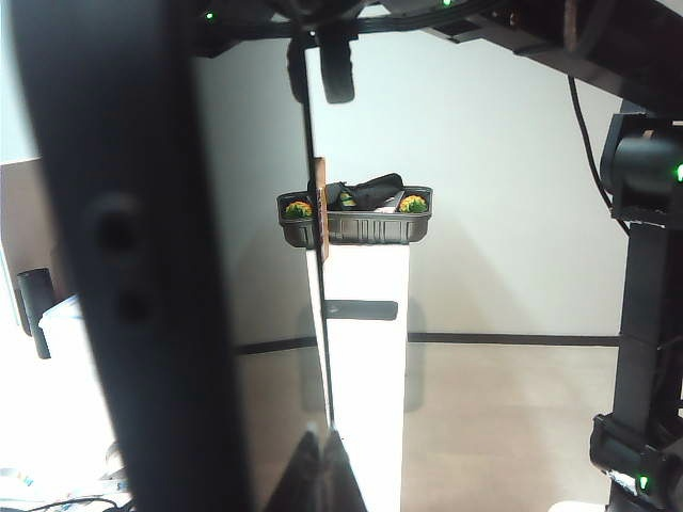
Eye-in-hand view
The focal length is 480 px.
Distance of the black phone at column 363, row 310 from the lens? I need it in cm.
105.4cm

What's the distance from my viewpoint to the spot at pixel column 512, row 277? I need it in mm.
2260mm

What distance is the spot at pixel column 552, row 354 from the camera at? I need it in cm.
233.3cm

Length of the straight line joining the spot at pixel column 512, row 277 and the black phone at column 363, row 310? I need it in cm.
140.9cm

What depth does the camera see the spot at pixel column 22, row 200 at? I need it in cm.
89.2cm

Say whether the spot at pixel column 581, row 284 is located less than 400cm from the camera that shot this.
yes

